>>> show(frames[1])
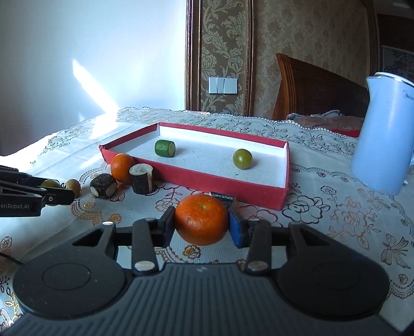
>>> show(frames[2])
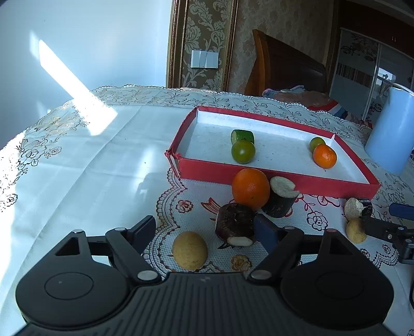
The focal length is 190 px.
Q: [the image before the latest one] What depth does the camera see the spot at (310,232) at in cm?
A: 7.4 centimetres
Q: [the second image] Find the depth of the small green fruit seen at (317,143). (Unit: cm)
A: 30.9 centimetres
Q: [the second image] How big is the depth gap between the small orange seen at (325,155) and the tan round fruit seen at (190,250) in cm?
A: 14.1 centimetres
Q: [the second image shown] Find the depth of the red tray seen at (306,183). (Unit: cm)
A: 21.6 centimetres
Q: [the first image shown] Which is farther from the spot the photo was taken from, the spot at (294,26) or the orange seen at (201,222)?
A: the spot at (294,26)
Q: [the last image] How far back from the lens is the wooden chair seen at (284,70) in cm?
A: 123.9 centimetres
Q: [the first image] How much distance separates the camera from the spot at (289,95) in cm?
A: 108.5 centimetres
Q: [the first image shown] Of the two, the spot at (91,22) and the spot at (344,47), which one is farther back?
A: the spot at (344,47)
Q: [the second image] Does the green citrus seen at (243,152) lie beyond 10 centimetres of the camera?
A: yes
